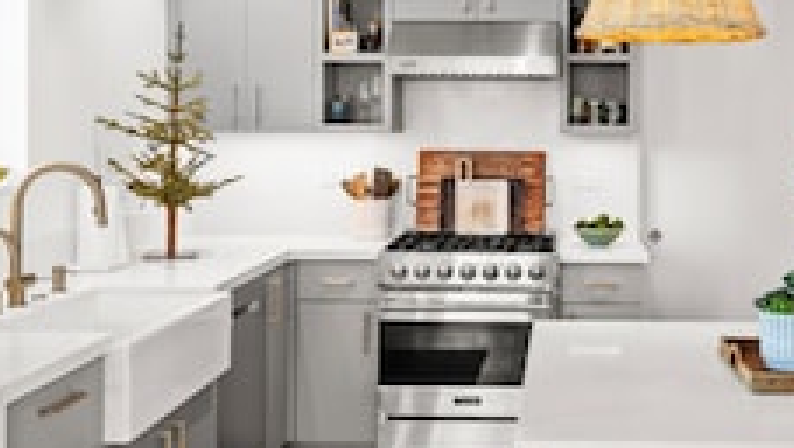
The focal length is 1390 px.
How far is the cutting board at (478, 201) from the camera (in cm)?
605.5
